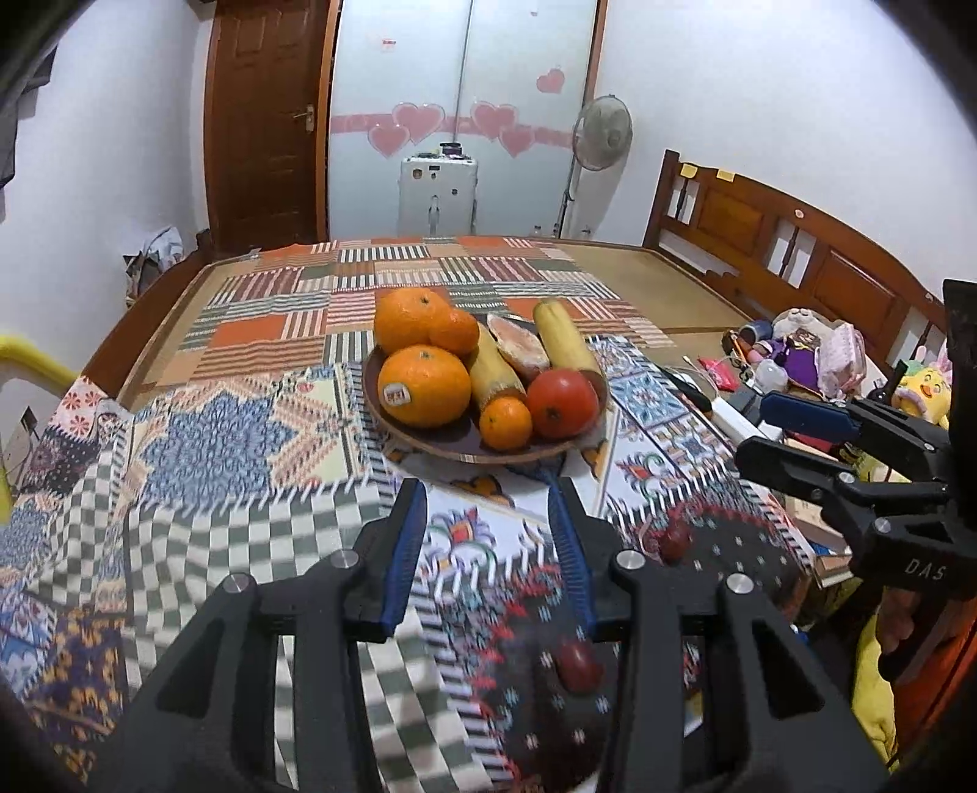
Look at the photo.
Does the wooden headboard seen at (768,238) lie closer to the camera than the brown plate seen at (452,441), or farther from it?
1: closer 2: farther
2
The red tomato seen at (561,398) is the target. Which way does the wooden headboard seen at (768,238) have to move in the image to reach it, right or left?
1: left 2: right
1
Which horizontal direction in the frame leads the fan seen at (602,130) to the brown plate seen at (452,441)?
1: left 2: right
1
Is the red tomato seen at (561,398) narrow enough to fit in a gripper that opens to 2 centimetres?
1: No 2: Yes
1
